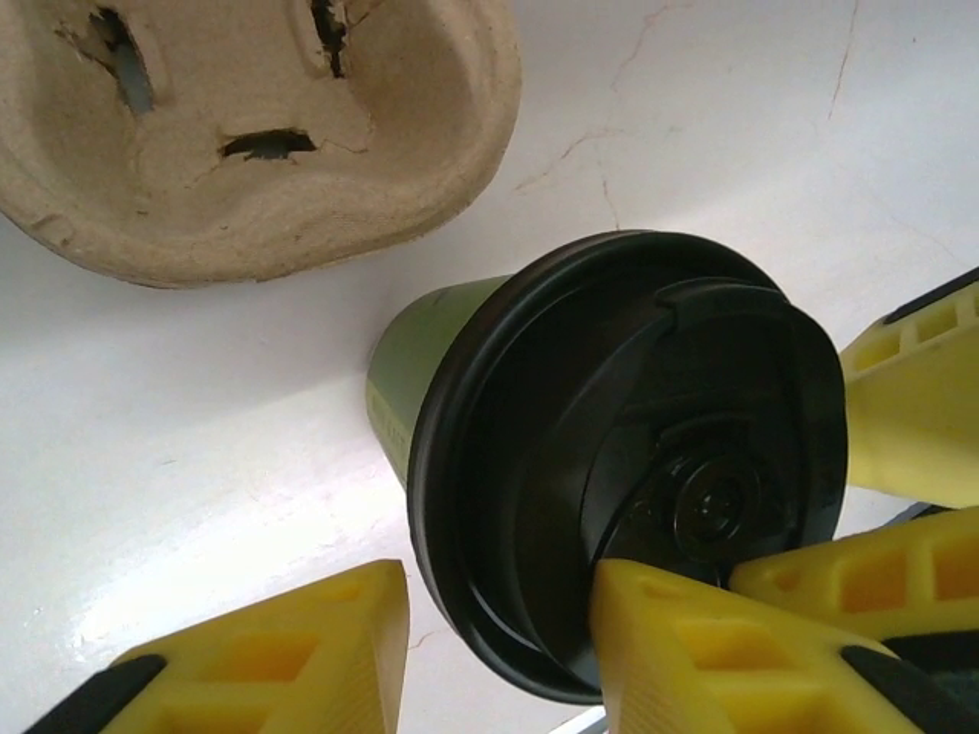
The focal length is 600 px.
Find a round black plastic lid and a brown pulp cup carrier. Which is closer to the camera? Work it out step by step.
Round black plastic lid: at (637, 401), depth ≈ 9.1 cm
Brown pulp cup carrier: at (191, 141), depth ≈ 14.3 cm
Compare the depths: 9.1 < 14.3
Answer: round black plastic lid
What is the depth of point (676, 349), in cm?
9.3
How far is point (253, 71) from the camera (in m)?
0.15
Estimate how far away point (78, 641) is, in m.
0.17
